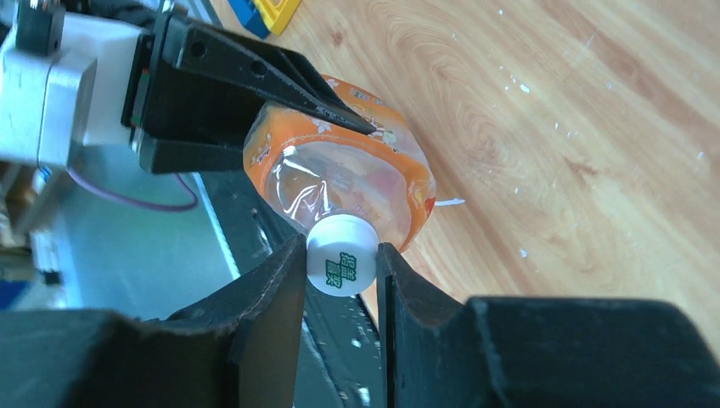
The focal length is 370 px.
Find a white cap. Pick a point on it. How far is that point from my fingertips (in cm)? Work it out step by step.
Where the fingertips would meet: at (341, 246), depth ≈ 14.9 cm
White cap: at (343, 241), depth ≈ 13.8 cm
Forward = object depth − fingertip depth = 13.8 − 14.9 = -1.1 cm
Right of the fingertips ≈ 0.1 cm
Down from the fingertips ≈ -0.3 cm
Distance = √(forward² + right² + down²) = √((-1.1)² + 0.1² + (-0.3)²) = 1.1 cm
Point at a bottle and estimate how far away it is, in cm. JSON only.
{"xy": [345, 182], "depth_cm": 17.0}
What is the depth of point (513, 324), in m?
0.032
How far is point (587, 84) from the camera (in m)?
0.257
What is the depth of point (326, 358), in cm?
34.2
